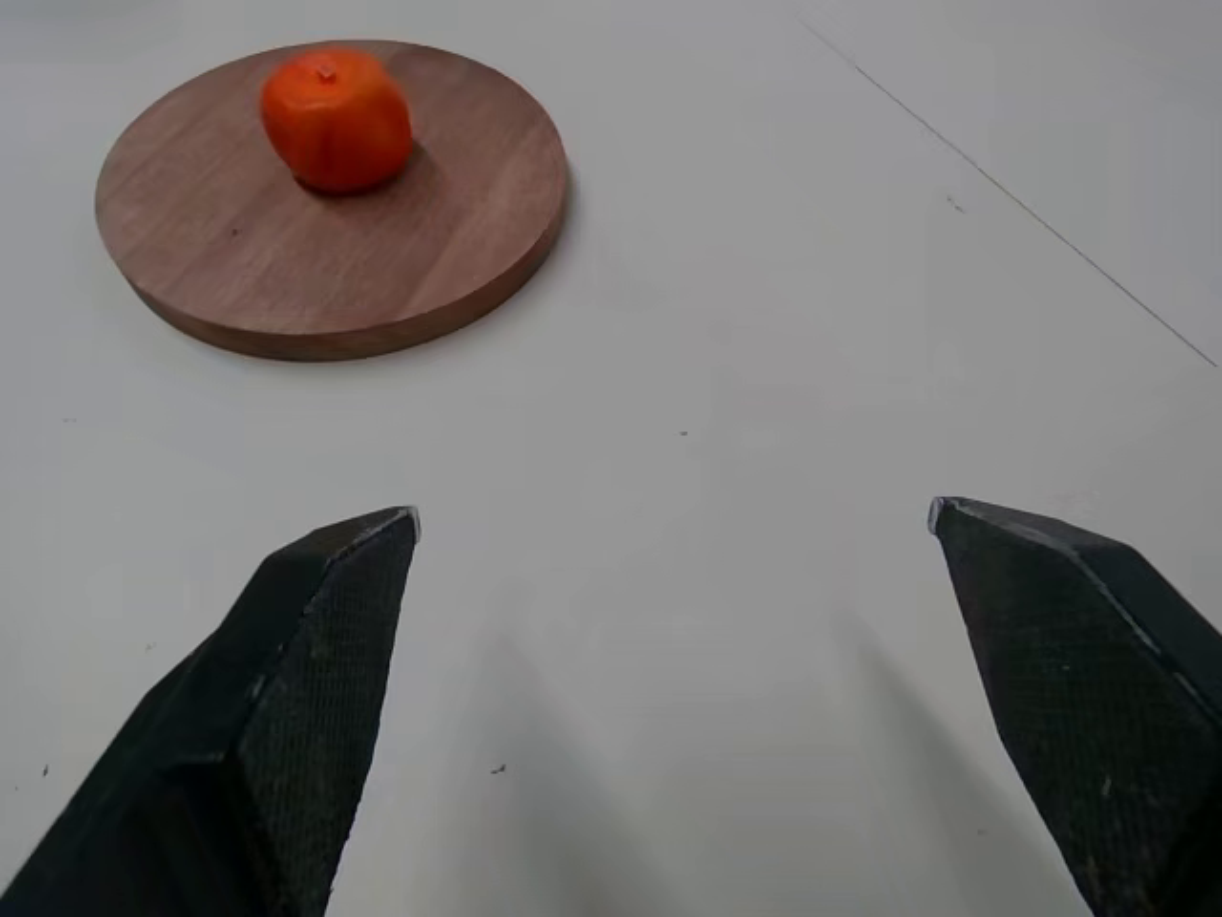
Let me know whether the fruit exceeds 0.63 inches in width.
Yep.
